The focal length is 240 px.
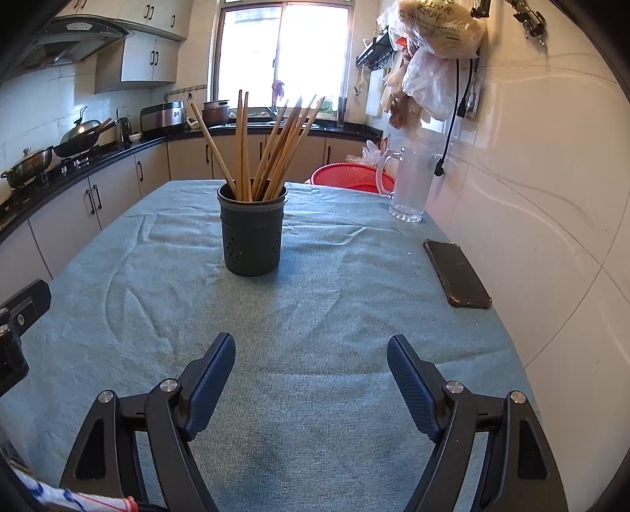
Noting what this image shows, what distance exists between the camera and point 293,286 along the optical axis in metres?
0.287

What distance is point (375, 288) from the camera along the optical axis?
0.298 meters

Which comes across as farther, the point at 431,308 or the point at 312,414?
the point at 431,308

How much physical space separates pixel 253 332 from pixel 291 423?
97 millimetres

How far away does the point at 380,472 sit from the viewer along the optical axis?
0.129 meters

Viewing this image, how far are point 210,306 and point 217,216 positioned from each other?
0.220 metres

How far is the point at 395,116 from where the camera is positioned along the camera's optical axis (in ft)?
2.866

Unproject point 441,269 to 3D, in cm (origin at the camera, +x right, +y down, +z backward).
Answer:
(20.0, -0.4, -33.2)

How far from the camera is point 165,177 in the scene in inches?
53.68

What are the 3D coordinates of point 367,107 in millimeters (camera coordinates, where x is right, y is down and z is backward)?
(410, -1198, -1423)

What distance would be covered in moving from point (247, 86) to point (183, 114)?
61.9cm

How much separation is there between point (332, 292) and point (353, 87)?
1.873m

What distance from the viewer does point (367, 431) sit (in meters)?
0.157

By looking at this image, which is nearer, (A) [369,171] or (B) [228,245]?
(B) [228,245]

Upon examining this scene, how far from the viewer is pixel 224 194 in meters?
0.261

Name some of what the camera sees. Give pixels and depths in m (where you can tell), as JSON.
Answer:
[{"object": "red basket", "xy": [350, 177], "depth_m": 0.955}, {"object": "dark grey perforated holder", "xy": [252, 232], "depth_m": 0.255}, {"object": "glass mug", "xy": [409, 184]}, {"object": "black phone", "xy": [456, 273], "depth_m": 0.328}]

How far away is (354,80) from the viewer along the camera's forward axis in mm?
1408

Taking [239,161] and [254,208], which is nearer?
[254,208]
